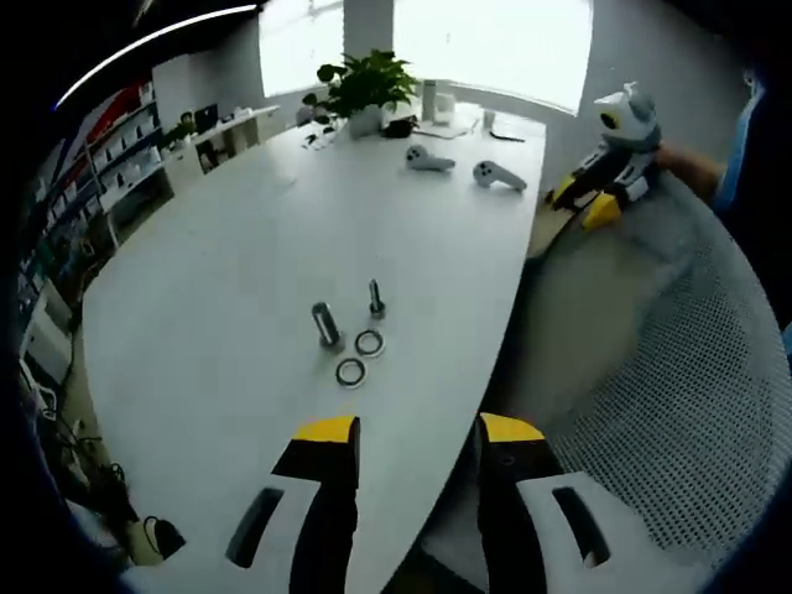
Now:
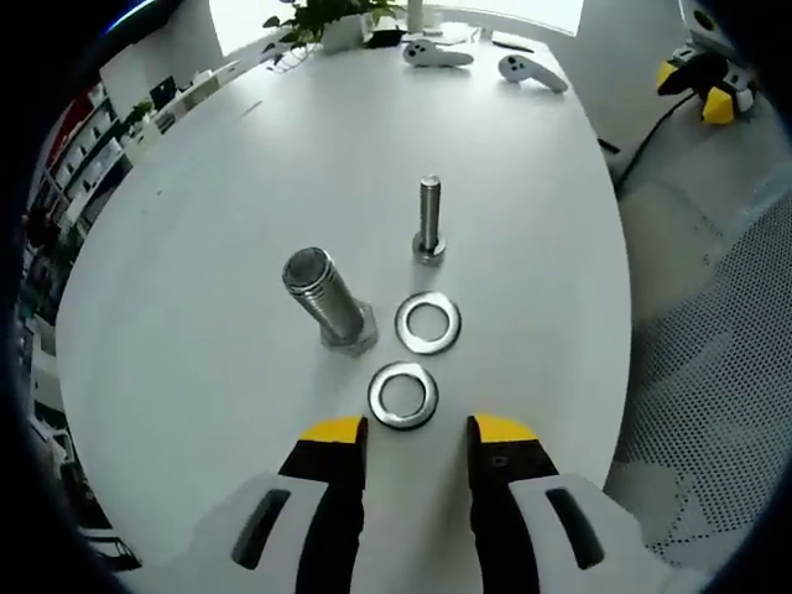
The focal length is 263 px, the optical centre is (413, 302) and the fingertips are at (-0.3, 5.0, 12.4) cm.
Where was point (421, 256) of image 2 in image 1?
[372, 313]
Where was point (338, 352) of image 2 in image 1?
[326, 350]
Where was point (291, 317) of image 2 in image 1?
[294, 328]
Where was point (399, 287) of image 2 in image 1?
[360, 325]
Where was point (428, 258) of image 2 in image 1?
[376, 314]
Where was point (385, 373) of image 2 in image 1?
[345, 363]
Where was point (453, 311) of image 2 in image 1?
[384, 341]
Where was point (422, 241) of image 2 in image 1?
[373, 306]
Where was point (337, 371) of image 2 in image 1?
[324, 359]
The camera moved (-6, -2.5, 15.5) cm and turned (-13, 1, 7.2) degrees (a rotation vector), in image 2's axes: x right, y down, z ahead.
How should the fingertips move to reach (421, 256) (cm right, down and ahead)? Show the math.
Match in image 1: (372, 313)
Lens distortion: small
With the camera's turn undone = (372, 313) rotated by (13, -1, -7.2) degrees = (365, 258)
Shift in x = 365 - 421 = -56 px
Pixels from centre = 365 - 413 = -48 px
Depth = (focal length · move right - pixels from centre · move ahead) / shift = (263 · (-6) - (-48) · 15.5) / (-56) = (-1578 - (-744)) / (-56) = -834 / (-56) = 14.9 cm
Right of the camera = (x - centre x) · depth / focal length = (421 - 413) · 14.9 / 263 = 0.5 cm
Down from the camera = (y - centre y) · depth / focal length = (256 - 302) · 14.9 / 263 = -2.6 cm
From the fingertips = (right, down, depth) - fingertips = (0.5, -2.6, 14.9) - (-0.3, 5.0, 12.4) = (0.8, -7.6, 2.5) cm
Would the fingertips close on that exact spot? no
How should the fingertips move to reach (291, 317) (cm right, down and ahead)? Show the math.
Match in image 1: (294, 328)
Lens distortion: too large to triangulate
Estimated depth ≈ 14.8 cm
Right of the camera ≈ -7.4 cm
Down from the camera ≈ 0.9 cm
From the fingertips = (right, down, depth) - fingertips = (-7.4, 0.9, 14.8) - (-0.3, 5.0, 12.4) = (-7.1, -4.1, 2.4) cm
Would the fingertips close on that exact spot? no
